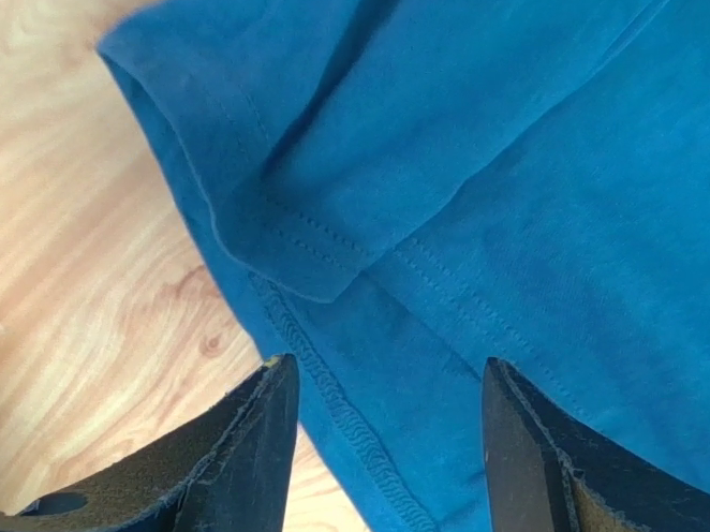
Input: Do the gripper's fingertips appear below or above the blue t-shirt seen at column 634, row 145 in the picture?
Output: Below.
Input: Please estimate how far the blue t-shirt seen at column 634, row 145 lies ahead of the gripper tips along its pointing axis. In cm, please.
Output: 7.3 centimetres.
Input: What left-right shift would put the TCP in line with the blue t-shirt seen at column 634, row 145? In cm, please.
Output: Right: 6.6 centimetres.
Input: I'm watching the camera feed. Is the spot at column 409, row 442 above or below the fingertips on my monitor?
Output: Below.
